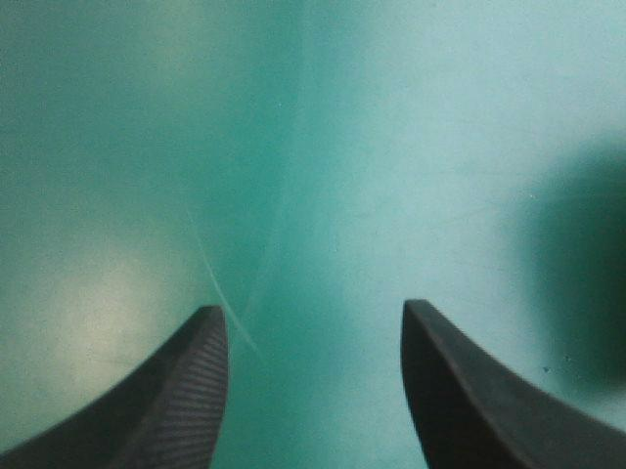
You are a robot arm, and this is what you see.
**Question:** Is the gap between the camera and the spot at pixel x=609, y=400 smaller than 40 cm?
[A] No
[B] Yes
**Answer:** [B] Yes

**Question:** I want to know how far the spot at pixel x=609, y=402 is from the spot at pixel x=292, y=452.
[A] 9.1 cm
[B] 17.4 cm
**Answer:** [B] 17.4 cm

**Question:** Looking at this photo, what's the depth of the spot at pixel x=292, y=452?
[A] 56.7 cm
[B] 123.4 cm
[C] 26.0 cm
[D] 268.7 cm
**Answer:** [C] 26.0 cm

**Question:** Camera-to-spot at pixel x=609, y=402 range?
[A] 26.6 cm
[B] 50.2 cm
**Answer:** [A] 26.6 cm

